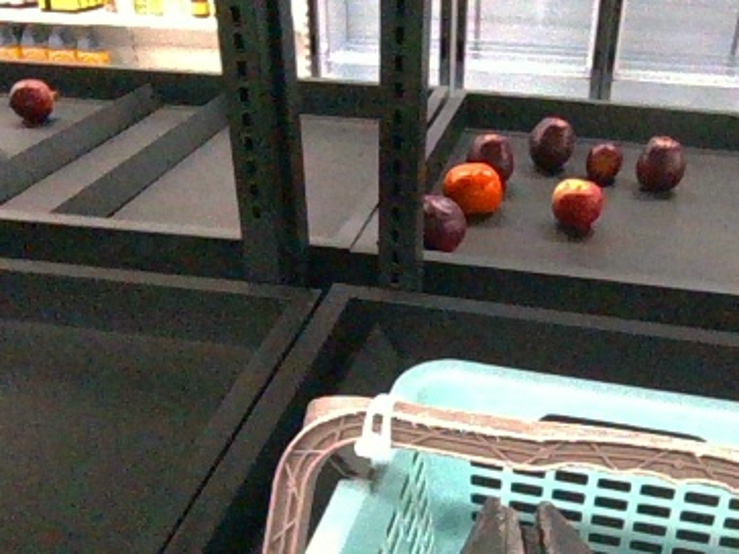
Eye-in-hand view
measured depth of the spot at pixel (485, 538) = 8.5 cm.
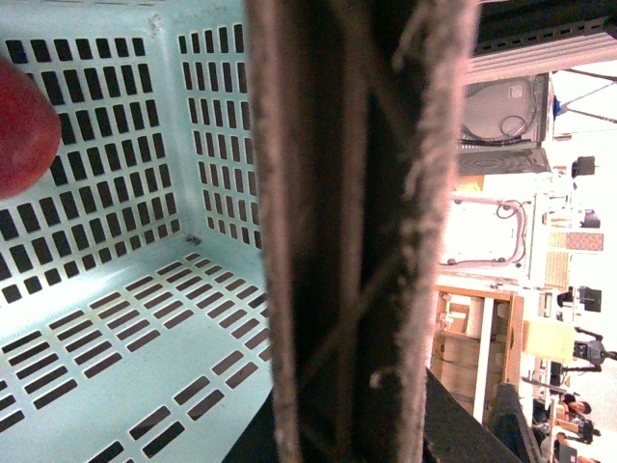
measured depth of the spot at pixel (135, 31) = 27.9 cm.
